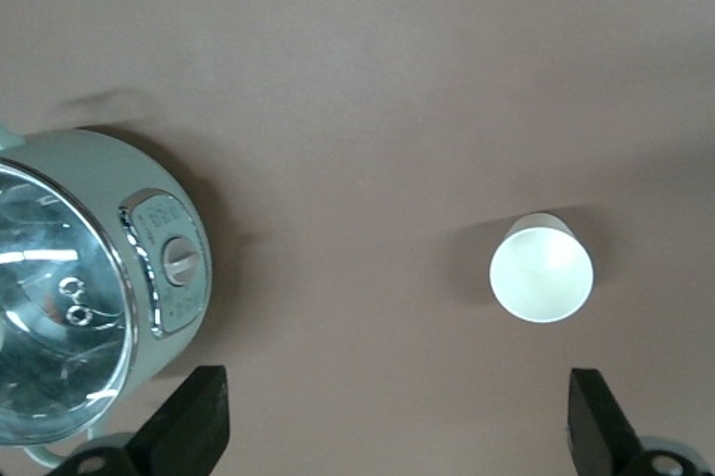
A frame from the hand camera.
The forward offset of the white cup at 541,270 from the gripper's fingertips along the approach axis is 11.0 in.
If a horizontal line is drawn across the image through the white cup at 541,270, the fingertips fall below it.
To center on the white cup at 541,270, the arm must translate right.
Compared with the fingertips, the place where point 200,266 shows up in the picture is higher.
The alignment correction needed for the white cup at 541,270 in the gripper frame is 3.6 in right and 1.2 in down.
